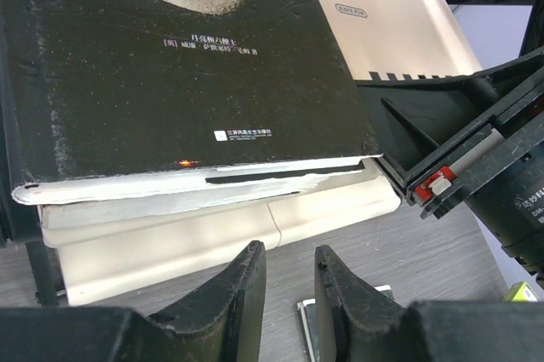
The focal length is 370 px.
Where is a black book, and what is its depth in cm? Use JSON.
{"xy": [172, 96], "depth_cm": 13.8}
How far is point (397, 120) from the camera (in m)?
0.20
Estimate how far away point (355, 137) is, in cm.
17.8
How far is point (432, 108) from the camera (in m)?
0.20
